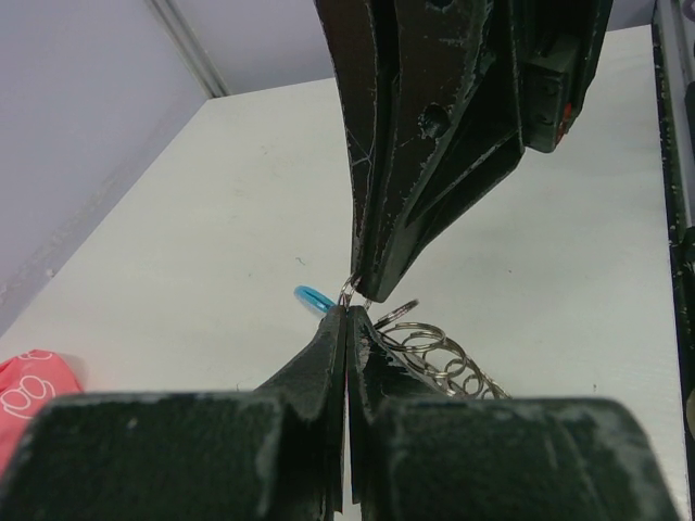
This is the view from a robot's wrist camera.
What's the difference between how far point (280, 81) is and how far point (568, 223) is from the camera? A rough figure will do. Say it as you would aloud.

Forty-five centimetres

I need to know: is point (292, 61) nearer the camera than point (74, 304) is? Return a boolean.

False

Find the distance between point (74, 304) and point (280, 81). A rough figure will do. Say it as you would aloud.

Fifty-two centimetres

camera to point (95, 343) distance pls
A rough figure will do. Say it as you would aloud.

Forty-six centimetres

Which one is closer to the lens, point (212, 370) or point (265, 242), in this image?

Point (212, 370)

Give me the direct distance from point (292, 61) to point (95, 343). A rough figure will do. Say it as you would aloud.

Fifty-six centimetres

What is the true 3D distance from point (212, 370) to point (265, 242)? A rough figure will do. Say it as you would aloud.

Fifteen centimetres

